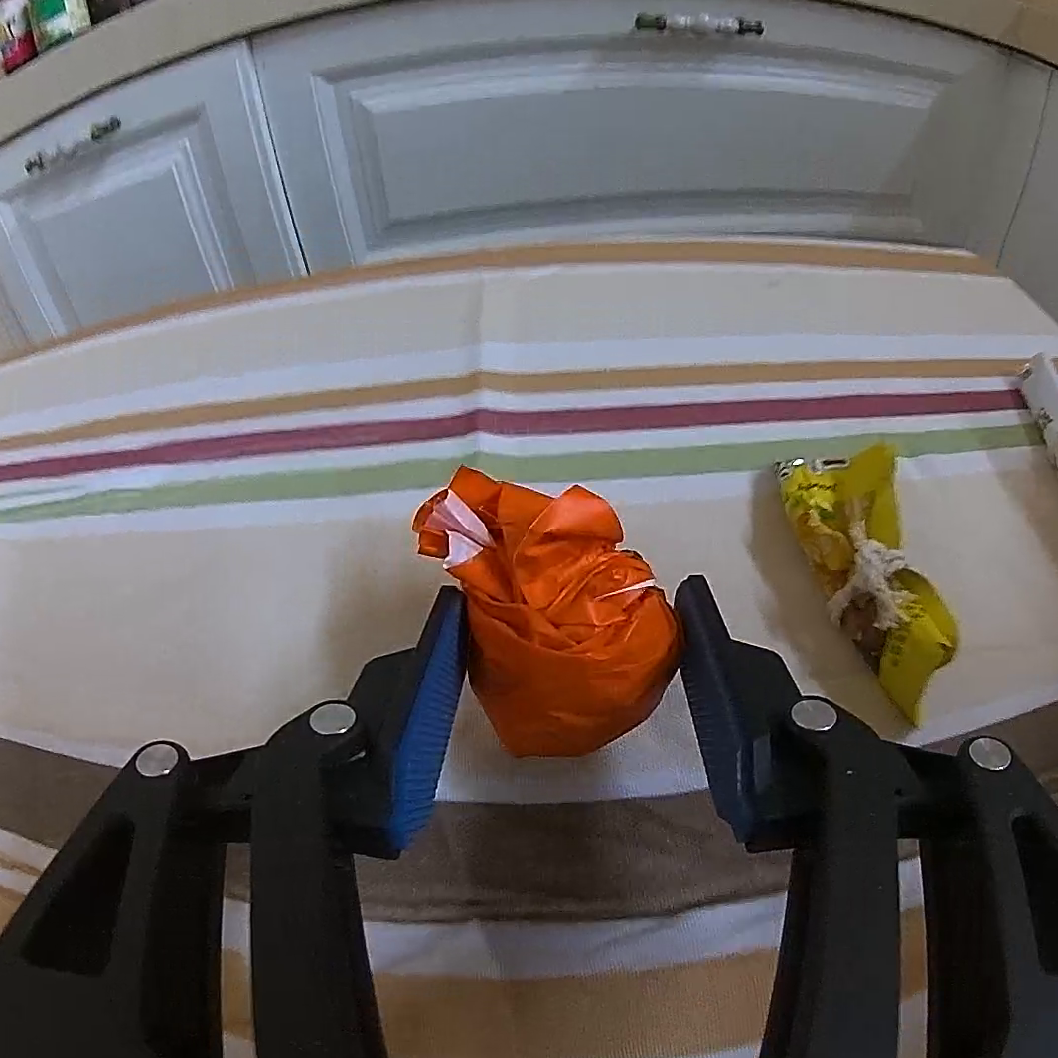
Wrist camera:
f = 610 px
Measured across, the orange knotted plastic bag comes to 3.3cm.
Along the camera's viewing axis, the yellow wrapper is 15.0cm out.
